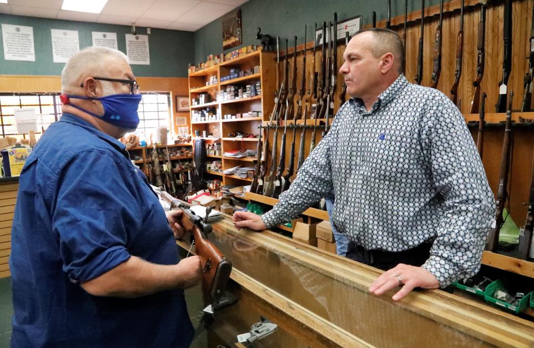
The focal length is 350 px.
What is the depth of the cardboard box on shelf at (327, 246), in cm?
356.1
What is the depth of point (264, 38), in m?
5.000
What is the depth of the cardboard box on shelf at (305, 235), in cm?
376.6
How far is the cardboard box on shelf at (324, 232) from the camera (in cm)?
352.7
